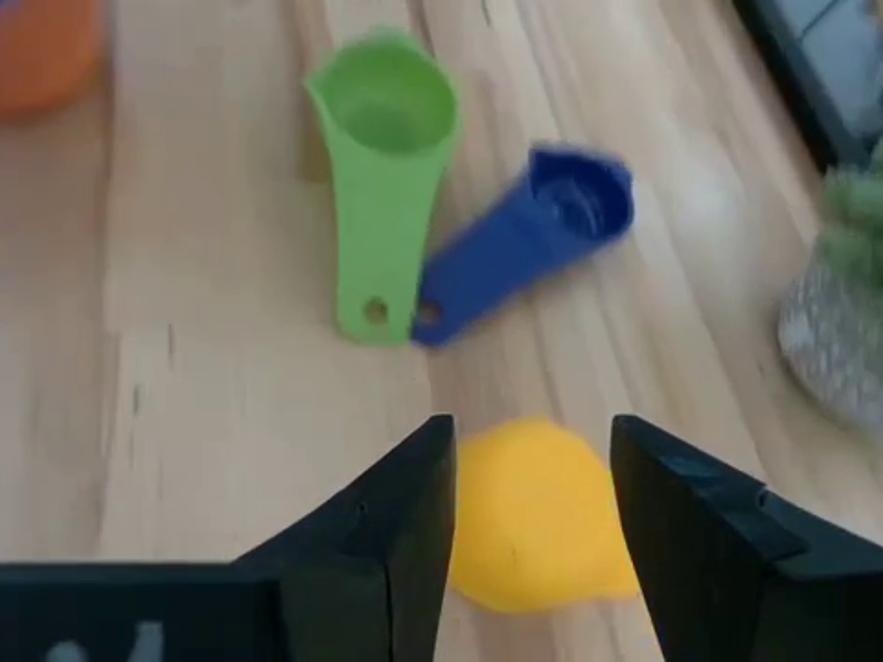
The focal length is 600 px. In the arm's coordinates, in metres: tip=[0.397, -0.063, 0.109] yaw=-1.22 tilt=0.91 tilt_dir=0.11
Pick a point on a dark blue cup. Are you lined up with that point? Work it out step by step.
Dark blue cup: at (560, 214)
Spot straight below the gripper: (416, 547)
Gap right in the image ~ 0.056 m
Gap up in the image ~ 0.151 m
Image right, in the arm's axes = (cos(yaw), sin(yaw)) = (cos(-1.22), sin(-1.22)) = (0.344, -0.939)
Image up, in the arm's axes = (-sin(yaw), cos(yaw)) = (0.939, 0.344)
Move = gap right * image right + gap up * image up = 0.056 * (0.344, -0.939) + 0.151 * (0.939, 0.344) = (0.161, -0.001) m
Target = tip + move = (0.397, -0.063) + (0.161, -0.001) = (0.558, -0.064) m
Length of the move = sqrt(0.161**2 + (-0.001)**2) = 0.161 m
Lined up (within 0.02 m)? 0.161 >= 0.02, so no
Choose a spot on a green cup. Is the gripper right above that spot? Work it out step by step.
Green cup: at (381, 89)
Spot straight below the gripper: (416, 547)
Gap right in the image ~ -0.033 m
Gap up in the image ~ 0.187 m
Image right, in the arm's axes = (cos(yaw), sin(yaw)) = (cos(-1.22), sin(-1.22)) = (0.344, -0.939)
Image up, in the arm's axes = (-sin(yaw), cos(yaw)) = (0.939, 0.344)
Move = gap right * image right + gap up * image up = -0.033 * (0.344, -0.939) + 0.187 * (0.939, 0.344) = (0.164, 0.095) m
Target = tip + move = (0.397, -0.063) + (0.164, 0.095) = (0.561, 0.032) m
Length of the move = sqrt(0.164**2 + 0.095**2) = 0.190 m
Lined up (within 0.02 m)? 0.190 >= 0.02, so no
